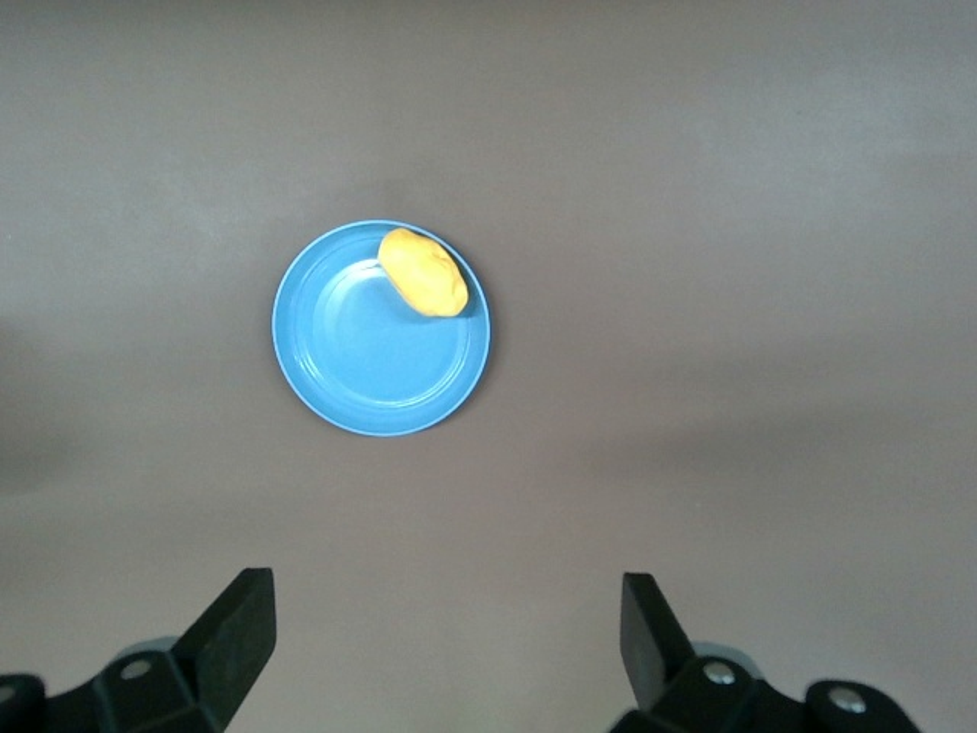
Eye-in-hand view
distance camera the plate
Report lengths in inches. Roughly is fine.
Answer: 22 in
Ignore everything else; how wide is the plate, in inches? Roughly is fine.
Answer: 8 in
